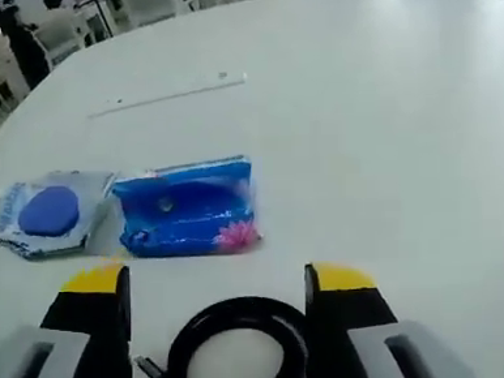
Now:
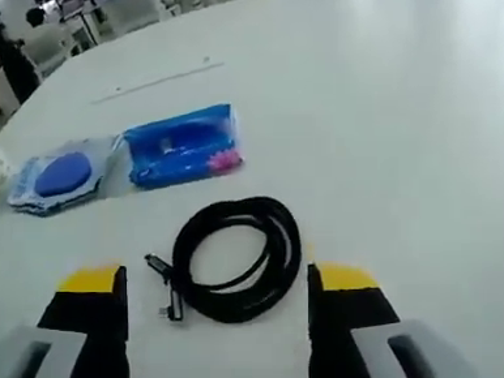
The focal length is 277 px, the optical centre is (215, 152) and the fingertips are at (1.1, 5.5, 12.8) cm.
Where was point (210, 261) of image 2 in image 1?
[213, 370]
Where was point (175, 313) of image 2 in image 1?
out of view
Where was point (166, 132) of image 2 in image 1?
[166, 190]
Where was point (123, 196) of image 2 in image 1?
[114, 257]
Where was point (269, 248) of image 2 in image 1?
[283, 371]
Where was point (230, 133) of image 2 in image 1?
[248, 201]
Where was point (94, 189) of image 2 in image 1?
[80, 244]
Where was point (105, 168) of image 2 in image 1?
[94, 218]
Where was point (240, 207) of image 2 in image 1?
[253, 310]
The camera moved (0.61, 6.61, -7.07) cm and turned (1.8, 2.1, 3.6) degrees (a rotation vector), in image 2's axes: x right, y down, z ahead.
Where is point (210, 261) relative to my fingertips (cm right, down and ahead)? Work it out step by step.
Same point in image 1: (213, 370)
Lens distortion: too large to triangulate
Depth by eye: about 21.4 cm
Right of the camera: about -0.4 cm
Down from the camera: about 8.9 cm
Offset = (right, down, depth) - fingertips = (-0.4, 8.9, 21.4) - (1.1, 5.5, 12.8) = (-1.5, 3.4, 8.6) cm
Between the fingers? no
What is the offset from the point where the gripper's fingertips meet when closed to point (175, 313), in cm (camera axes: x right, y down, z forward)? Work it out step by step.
Same point in image 1: out of view, so can't triangulate
Depth by eye: about 17.6 cm
Right of the camera: about -2.9 cm
Down from the camera: about 11.8 cm
Offset = (right, down, depth) - fingertips = (-2.9, 11.8, 17.6) - (1.1, 5.5, 12.8) = (-4.0, 6.3, 4.8) cm
Between the fingers? no
